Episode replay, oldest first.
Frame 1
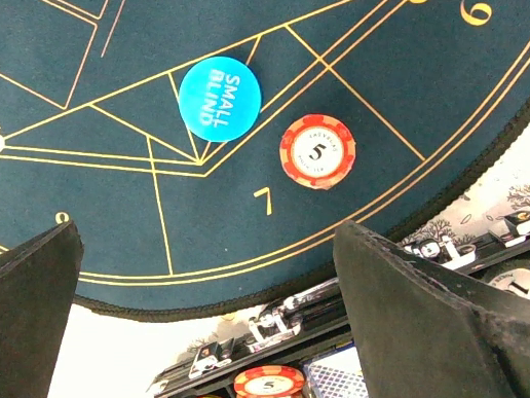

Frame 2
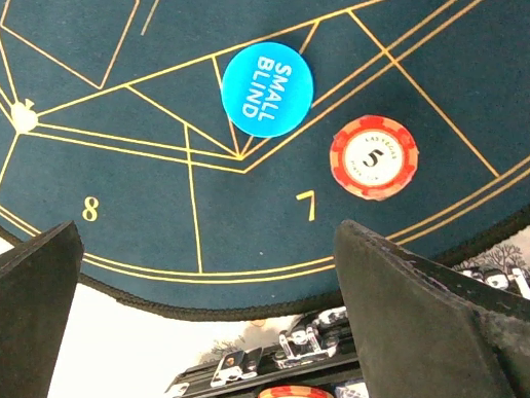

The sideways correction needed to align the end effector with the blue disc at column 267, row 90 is 3 cm right.
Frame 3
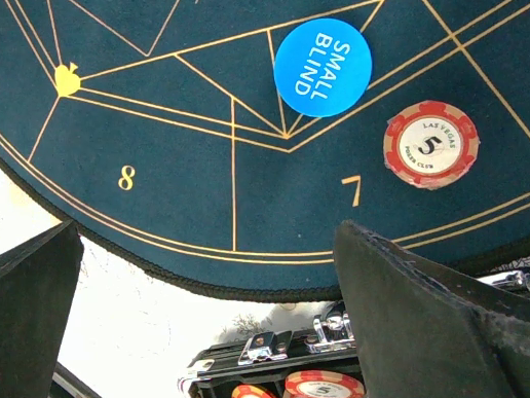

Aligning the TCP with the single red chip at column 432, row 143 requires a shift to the right.
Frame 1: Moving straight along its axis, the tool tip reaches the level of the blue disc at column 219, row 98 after 12 cm.
